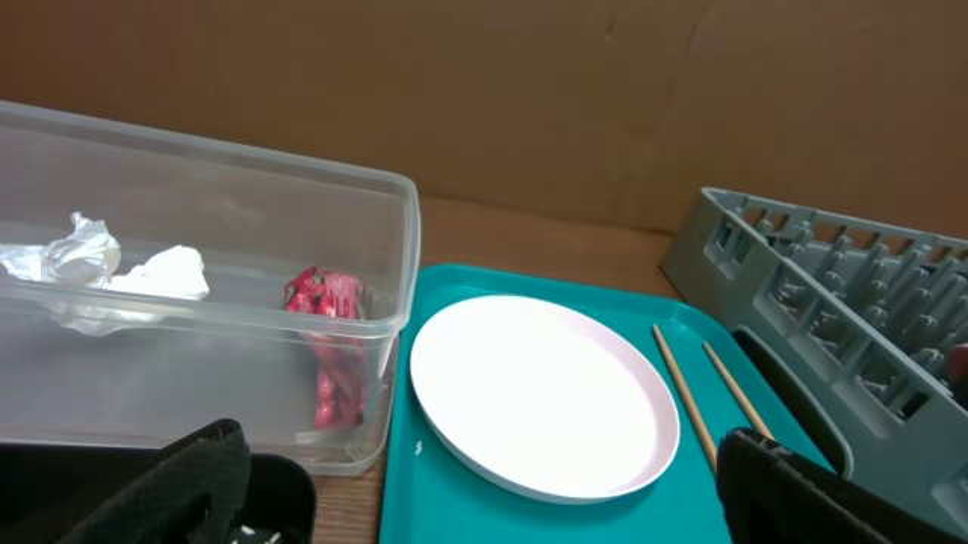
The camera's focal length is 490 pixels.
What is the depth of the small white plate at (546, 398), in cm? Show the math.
Actual size ≈ 18.1 cm
Edge pixels: (414, 342), (670, 458)
Size in pixels = √((670 − 414)² + (458 − 342)²) = 281 px
Distance from the camera = focal length × actual size ÷ size in pixels = 490 × 18.1 ÷ 281 = 31.6 cm
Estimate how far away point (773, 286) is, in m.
0.431
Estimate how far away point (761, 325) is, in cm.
42.9
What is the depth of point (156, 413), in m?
0.267
